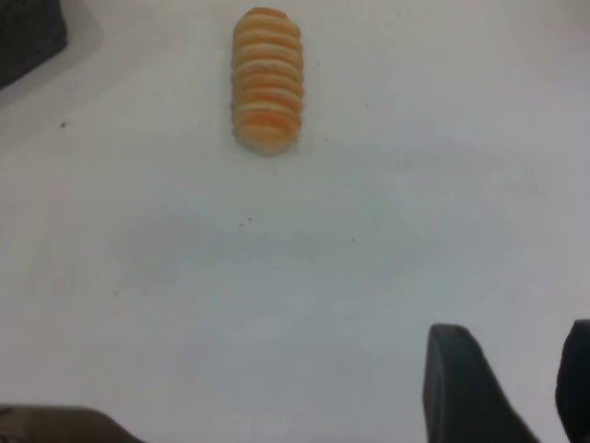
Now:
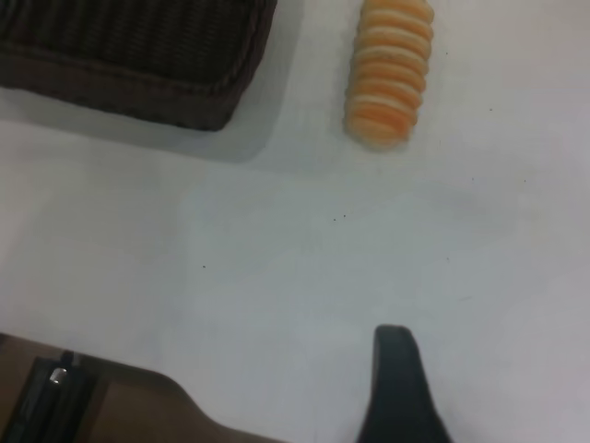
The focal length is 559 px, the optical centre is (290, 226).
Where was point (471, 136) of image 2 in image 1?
[352, 131]
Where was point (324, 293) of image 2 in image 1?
[240, 293]
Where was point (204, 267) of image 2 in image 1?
[115, 290]
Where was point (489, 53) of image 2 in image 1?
[355, 59]
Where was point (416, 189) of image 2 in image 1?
[311, 184]
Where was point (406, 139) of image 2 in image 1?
[295, 141]
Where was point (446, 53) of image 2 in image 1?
[318, 64]
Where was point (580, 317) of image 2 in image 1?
[477, 272]
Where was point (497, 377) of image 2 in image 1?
[414, 340]
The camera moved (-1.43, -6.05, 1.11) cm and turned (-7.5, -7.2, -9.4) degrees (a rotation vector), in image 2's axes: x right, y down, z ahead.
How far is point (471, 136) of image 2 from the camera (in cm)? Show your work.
Match in image 1: (352, 131)
Lens distortion: small
Without the rotation = (352, 131) rotated by (7.5, 7.2, 9.4) degrees = (449, 69)
Shift in y = 69 - 136 = -67 px
Pixels from centre = 69 - 226 = -157 px
Depth = (focal length * move down - pixels from centre * move ahead) / shift = (559 * (-6.05) - (-157) * 1.11) / (-67) = (-3381.95 - (-174.27)) / (-67) = -3207.68 / (-67) = 47.9 cm
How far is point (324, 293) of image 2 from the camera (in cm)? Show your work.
Match in image 1: (240, 293)
Lens distortion: small
Without the rotation = (240, 293) rotated by (7.5, 7.2, 9.4) degrees = (306, 216)
Shift in y = 216 - 293 = -77 px
Pixels from centre = 216 - 226 = -10 px
Depth = (focal length * move down - pixels from centre * move ahead) / shift = (559 * (-6.05) - (-10) * 1.11) / (-77) = (-3381.95 - (-11.1)) / (-77) = -3370.85 / (-77) = 43.8 cm
